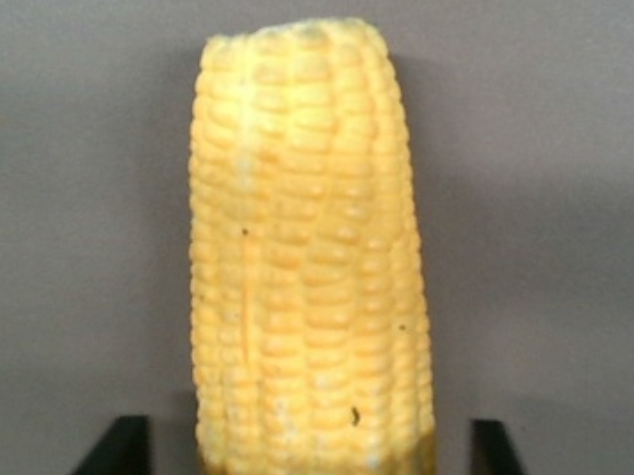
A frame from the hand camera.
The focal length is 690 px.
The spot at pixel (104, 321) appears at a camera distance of 0.170 m.
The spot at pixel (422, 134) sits 0.157 m from the camera.
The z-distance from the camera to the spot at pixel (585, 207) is 0.160 m.
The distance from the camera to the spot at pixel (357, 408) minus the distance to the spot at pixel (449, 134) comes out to -0.028 m.
